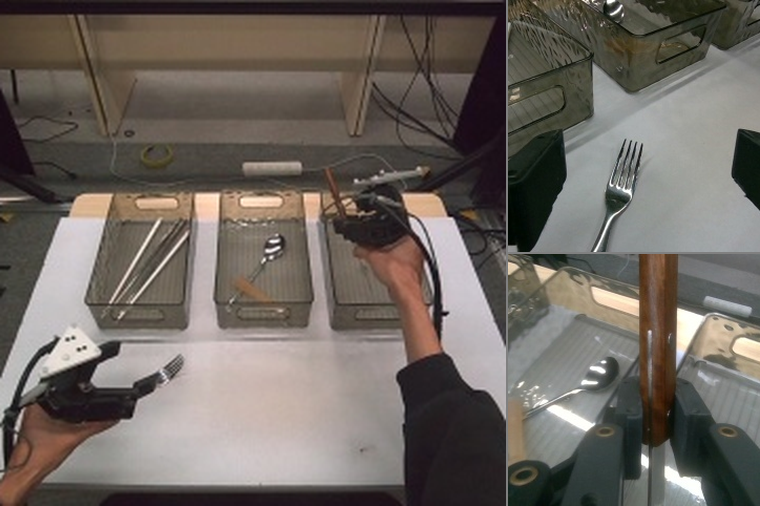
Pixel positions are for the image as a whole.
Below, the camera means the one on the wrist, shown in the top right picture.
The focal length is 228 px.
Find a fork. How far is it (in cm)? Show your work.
Position in the image: (621, 184)
Edge pixels: (605, 194), (631, 200)
Apparent span = sqrt((631 - 605)^2 + (200 - 194)^2) = 27 px
True span ≈ 2.2 cm
Depth = focal length * true span / apparent span = 228 * 2.2 / 27 = 18.6 cm
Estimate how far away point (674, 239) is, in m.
0.17
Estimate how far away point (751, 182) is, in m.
0.09
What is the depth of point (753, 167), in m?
0.09
